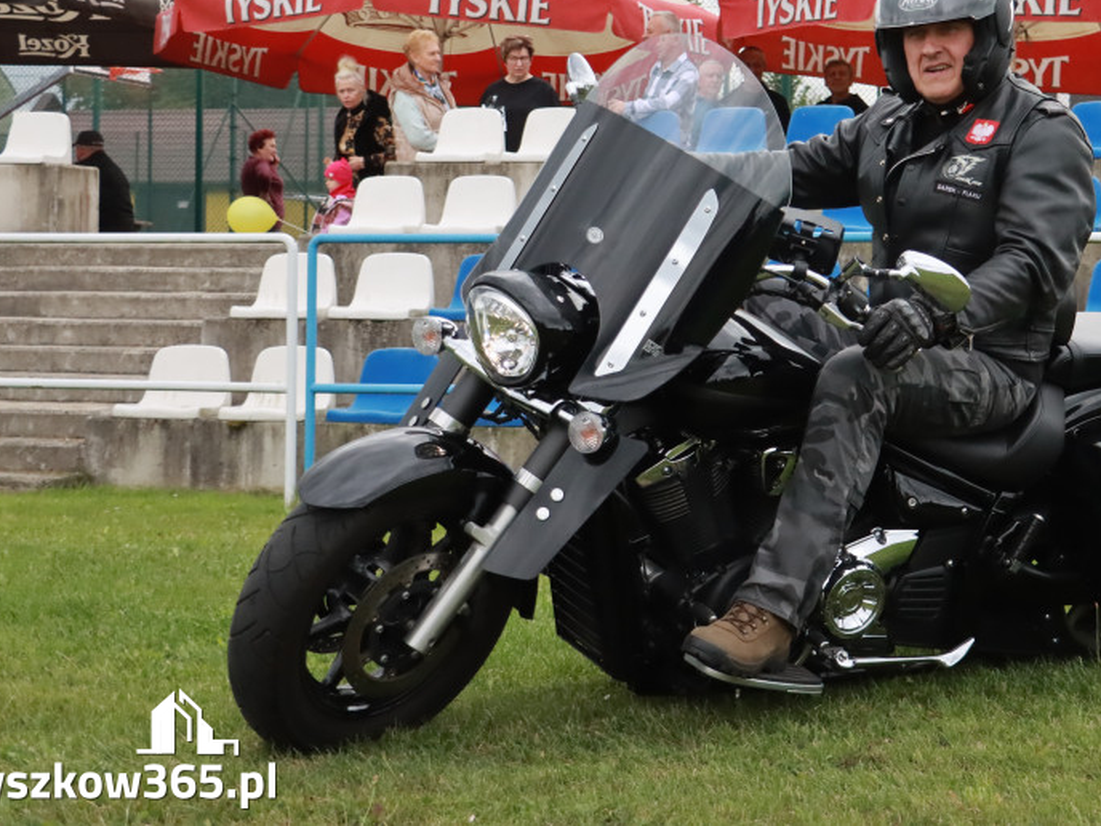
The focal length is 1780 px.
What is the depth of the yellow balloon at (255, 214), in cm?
1192.2
